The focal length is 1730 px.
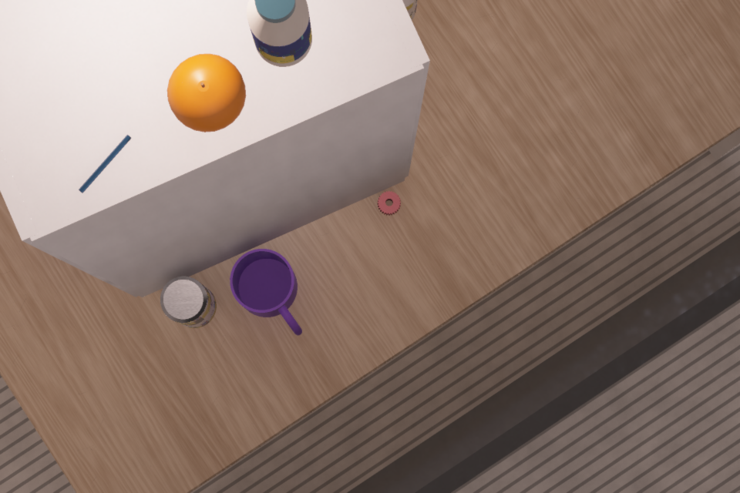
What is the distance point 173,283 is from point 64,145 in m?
0.57

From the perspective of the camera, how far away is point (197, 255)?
1934 mm

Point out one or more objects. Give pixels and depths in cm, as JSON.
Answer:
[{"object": "mug", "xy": [265, 285], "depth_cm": 208.8}]

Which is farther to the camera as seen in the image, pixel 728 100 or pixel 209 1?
pixel 728 100

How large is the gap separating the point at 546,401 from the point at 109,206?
0.58 metres

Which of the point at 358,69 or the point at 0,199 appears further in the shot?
the point at 0,199

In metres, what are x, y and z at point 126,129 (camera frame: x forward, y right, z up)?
(1.405, -0.198, 0.095)

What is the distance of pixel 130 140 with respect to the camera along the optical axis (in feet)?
4.61

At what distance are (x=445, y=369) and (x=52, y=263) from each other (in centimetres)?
94.0

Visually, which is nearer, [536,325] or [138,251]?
[138,251]

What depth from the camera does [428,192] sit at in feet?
6.90

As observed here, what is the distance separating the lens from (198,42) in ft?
4.63

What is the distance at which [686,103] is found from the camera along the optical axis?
2114mm

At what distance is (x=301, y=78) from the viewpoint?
1410 mm

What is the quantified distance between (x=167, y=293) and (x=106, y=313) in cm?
16.1

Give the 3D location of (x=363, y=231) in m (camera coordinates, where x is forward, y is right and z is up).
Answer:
(2.098, -0.008, 0.018)

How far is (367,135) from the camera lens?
1.63 metres

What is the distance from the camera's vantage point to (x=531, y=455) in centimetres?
284.9
